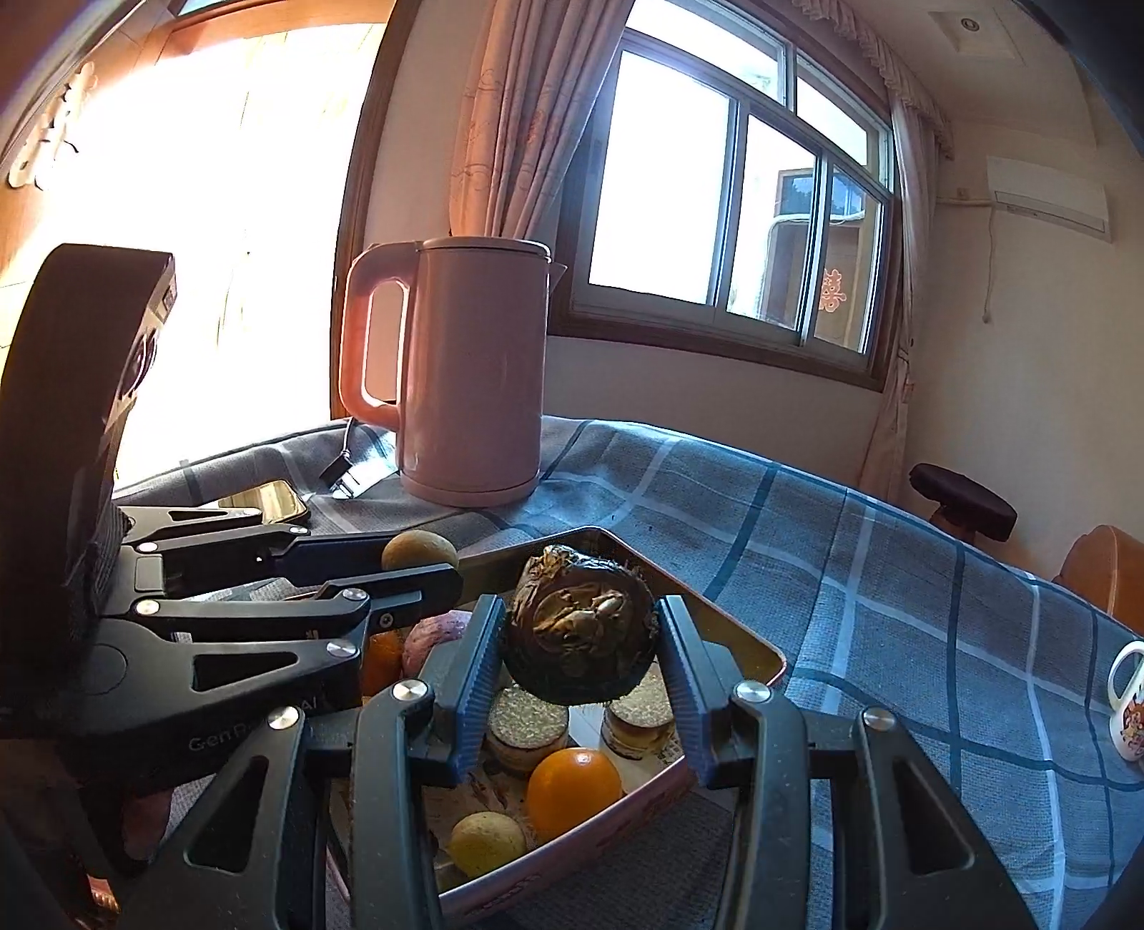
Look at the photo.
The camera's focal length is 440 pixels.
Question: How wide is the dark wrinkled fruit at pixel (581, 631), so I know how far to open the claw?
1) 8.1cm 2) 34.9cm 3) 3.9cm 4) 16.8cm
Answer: 3

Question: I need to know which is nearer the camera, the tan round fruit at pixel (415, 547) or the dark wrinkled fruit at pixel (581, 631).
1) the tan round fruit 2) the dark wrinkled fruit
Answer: 2

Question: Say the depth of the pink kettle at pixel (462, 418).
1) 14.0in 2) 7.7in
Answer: 1

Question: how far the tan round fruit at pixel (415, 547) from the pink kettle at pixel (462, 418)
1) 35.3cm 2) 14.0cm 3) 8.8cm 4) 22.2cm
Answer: 4

